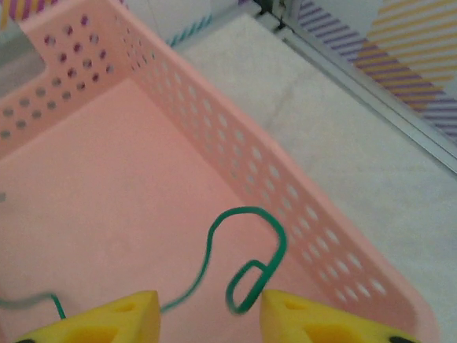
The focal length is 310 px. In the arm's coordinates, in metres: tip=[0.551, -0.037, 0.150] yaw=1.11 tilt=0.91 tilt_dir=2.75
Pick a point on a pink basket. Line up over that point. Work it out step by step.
Pink basket: at (216, 134)
Going straight down, the gripper lands at: (225, 324)
Offset right in the picture ≈ 0.001 m
Offset up in the picture ≈ 0.111 m
Picture right, in the arm's axes = (cos(yaw), sin(yaw)) = (cos(1.11), sin(1.11)) = (0.445, 0.896)
Picture up, in the arm's axes = (-sin(yaw), cos(yaw)) = (-0.896, 0.445)
Move = offset right × picture right + offset up × picture up = 0.001 × (0.445, 0.896) + 0.111 × (-0.896, 0.445) = (-0.099, 0.050) m
Target = tip + move = (0.551, -0.037) + (-0.099, 0.050) = (0.452, 0.013) m
Length of the move = √((-0.099)² + 0.050²) = 0.111 m
Lined up to begin with (within 0.02 m)? 0.111 ≥ 0.02, so no
